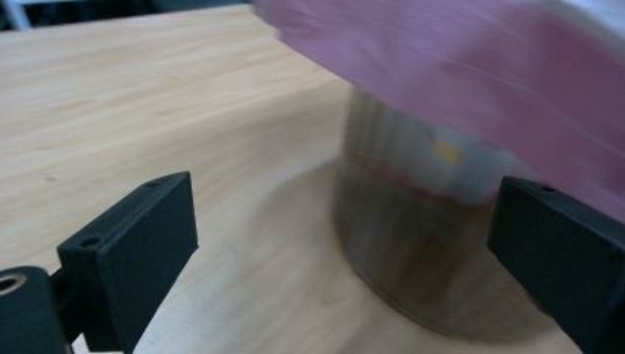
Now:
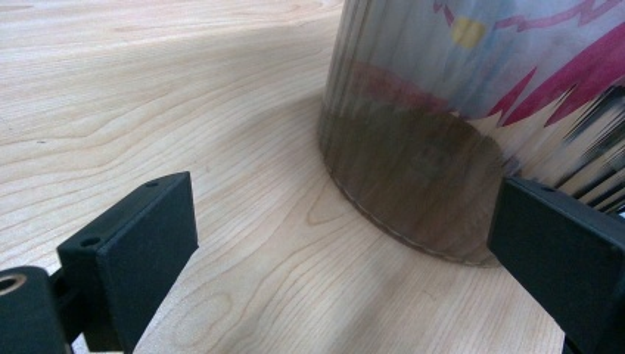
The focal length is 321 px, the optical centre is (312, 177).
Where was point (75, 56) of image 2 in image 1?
[127, 145]
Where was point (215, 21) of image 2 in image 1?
[244, 93]
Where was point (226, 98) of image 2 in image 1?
[252, 174]
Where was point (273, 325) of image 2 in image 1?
out of view
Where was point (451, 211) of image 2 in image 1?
[453, 298]
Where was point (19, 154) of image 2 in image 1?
hidden
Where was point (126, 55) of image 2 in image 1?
[167, 139]
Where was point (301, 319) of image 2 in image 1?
out of view
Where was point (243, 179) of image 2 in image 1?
[266, 259]
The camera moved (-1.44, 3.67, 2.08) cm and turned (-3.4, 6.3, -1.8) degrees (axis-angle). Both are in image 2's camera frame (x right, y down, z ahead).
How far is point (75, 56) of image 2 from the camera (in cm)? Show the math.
Match in image 1: (127, 145)
Lens distortion: small
Without the rotation = (127, 145) rotated by (3.4, -6.3, 1.8) degrees = (76, 116)
Parallax in y = 116 - 56 = 60 px
Pixels from centre = 116 - 177 = -61 px
Depth = (focal length * move down - pixels from centre * move ahead) / parallax = (321 * 3.67 - (-61) * 2.08) / 60 = (1178.07 - (-126.88)) / 60 = 1304.95 / 60 = 21.7 cm
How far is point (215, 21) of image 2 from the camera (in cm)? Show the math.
Match in image 1: (244, 93)
Lens distortion: small
Without the rotation = (244, 93) rotated by (3.4, -6.3, 1.8) degrees = (208, 67)
Parallax in y = 67 - 21 = 46 px
Pixels from centre = 67 - 177 = -110 px
Depth = (focal length * move down - pixels from centre * move ahead) / parallax = (321 * 3.67 - (-110) * 2.08) / 46 = (1178.07 - (-228.8)) / 46 = 1406.87 / 46 = 30.6 cm
